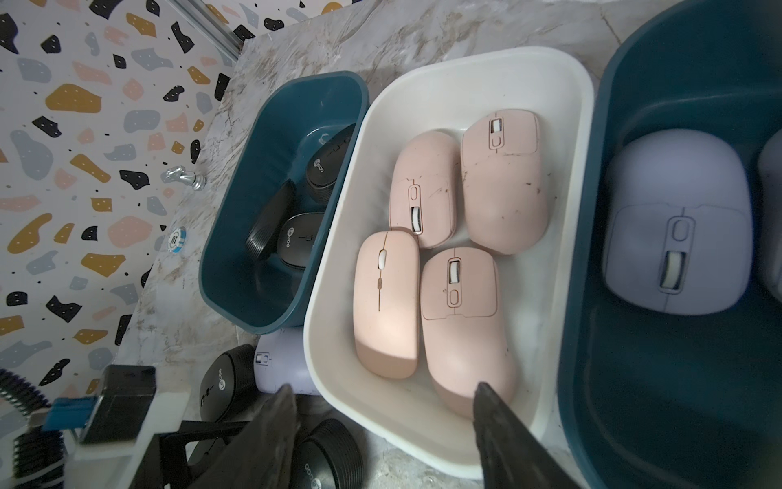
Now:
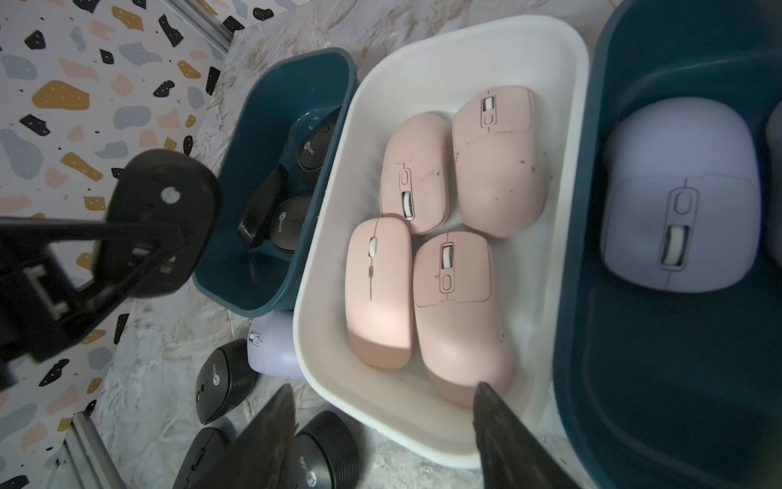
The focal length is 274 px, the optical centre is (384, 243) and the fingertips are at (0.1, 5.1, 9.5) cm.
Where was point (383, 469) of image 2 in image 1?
[387, 477]
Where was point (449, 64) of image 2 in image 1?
[459, 87]
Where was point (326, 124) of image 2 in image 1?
[336, 143]
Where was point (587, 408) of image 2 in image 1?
[588, 423]
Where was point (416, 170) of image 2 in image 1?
[426, 186]
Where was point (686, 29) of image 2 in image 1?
[685, 66]
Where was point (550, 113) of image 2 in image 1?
[556, 137]
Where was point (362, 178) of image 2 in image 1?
[371, 192]
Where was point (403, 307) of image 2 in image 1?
[410, 319]
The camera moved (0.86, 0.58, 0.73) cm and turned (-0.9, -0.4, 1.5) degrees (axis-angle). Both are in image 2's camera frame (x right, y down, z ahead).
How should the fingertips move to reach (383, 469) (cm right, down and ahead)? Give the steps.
In image 1: (387, 477)
Lens distortion: small, but non-square pixels can throw off triangulation
Estimated depth ≈ 20.9 cm
Right of the camera ≈ -0.1 cm
Down from the camera ≈ 16.1 cm
From the fingertips = (right, down, depth) - fingertips = (-0.1, 16.1, 20.9) - (0.1, 5.1, 9.5) = (-0.2, 11.0, 11.4) cm
Is that point where the fingertips would close? no
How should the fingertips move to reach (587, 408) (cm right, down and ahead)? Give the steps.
In image 1: (588, 423)
Lens distortion: small
Without the rotation = (588, 423) rotated by (0.9, 0.4, -1.5) degrees = (594, 412)
Shift in x = 594 - 587 = 7 px, too small to triangulate
Estimated depth ≈ 14.8 cm
Right of the camera ≈ 11.0 cm
Down from the camera ≈ 8.3 cm
From the fingertips = (right, down, depth) - fingertips = (11.0, 8.3, 14.8) - (0.1, 5.1, 9.5) = (10.9, 3.2, 5.3) cm
Is that point where the fingertips would close? no
